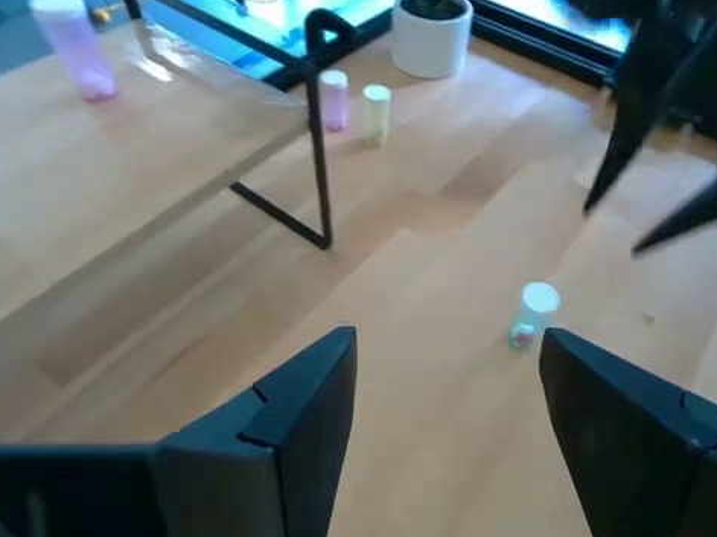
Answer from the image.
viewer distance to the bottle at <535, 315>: 0.35m
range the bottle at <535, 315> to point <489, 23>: 0.51m
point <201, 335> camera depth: 0.41m
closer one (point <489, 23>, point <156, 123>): Point <156, 123>
